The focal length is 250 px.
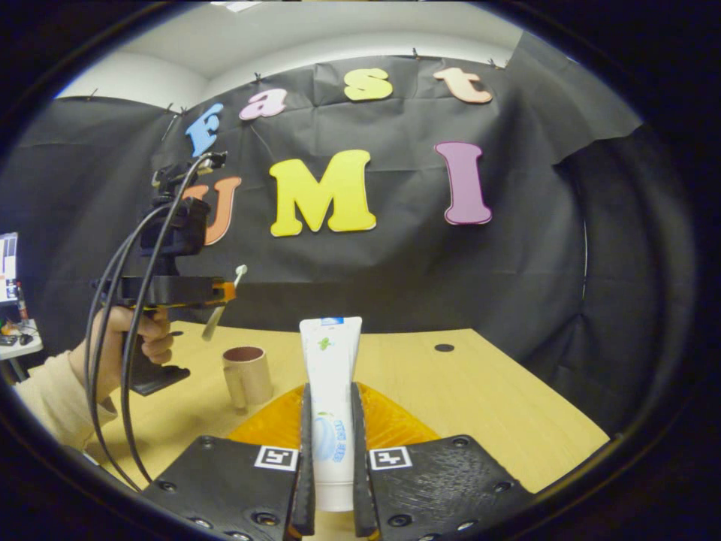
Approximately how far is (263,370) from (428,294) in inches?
20.63

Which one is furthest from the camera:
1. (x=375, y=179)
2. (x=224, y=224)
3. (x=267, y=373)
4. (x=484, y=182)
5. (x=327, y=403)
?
(x=224, y=224)

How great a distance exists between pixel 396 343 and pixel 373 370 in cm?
16.9

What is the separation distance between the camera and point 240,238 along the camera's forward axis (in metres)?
0.794

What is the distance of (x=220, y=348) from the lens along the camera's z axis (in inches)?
21.65

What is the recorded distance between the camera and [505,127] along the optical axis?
0.575 m

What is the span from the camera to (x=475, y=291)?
2.192 feet

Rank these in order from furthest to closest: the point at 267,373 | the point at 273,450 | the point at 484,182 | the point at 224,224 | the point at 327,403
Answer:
the point at 224,224
the point at 484,182
the point at 267,373
the point at 327,403
the point at 273,450

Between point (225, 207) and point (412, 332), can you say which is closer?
point (412, 332)

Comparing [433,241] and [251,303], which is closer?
[433,241]

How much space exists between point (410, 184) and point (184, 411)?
32.98 inches

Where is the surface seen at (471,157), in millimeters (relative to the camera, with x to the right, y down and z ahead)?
(348, -391, 607)

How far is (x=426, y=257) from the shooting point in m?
0.687

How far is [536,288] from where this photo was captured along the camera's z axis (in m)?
0.605

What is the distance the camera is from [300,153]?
776 millimetres

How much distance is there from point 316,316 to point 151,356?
60.6 cm

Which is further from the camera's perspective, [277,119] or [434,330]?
[277,119]

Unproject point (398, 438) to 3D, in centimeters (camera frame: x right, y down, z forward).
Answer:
(1.8, 7.8, 7.6)

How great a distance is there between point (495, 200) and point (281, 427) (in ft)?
2.512

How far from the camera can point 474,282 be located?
66.5cm

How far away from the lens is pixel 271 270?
76.7 cm

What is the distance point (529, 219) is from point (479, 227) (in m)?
0.185

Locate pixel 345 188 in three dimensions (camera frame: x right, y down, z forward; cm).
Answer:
(-4.3, -30.2, 73.9)
